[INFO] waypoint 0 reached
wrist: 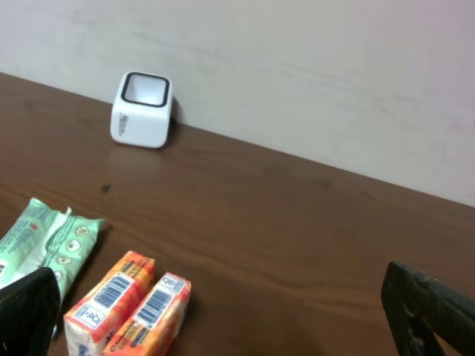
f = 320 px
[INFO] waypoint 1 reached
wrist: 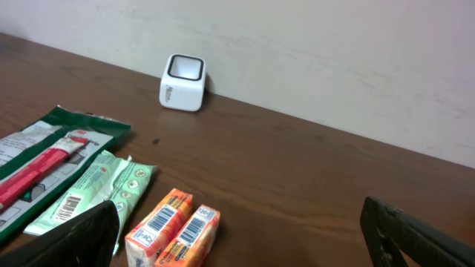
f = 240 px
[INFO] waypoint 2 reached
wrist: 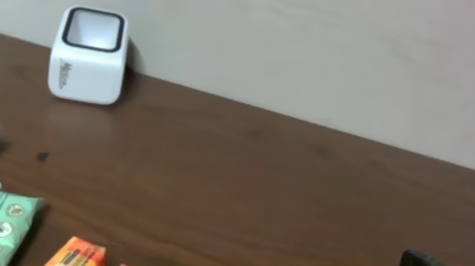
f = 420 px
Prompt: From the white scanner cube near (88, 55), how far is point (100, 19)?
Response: 7.7 cm

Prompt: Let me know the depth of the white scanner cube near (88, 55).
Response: 47.1 cm

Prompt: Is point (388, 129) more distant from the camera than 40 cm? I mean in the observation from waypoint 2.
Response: yes

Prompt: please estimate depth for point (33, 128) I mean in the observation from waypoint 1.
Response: 35.5 cm

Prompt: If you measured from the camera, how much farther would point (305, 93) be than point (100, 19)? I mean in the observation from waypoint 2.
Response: 9.0 cm

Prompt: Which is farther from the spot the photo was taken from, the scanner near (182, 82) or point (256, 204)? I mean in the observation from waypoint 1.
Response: the scanner near (182, 82)

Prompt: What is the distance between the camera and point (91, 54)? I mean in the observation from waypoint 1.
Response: 66.1 cm

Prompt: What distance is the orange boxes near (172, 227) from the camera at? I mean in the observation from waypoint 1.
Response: 21.8 cm

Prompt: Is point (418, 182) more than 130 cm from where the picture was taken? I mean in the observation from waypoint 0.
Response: no

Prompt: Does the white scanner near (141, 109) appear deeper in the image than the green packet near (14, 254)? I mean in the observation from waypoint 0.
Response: yes

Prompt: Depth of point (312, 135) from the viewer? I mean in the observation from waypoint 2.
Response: 59.3 cm

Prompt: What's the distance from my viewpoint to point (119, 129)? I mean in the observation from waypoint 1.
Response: 37.4 cm

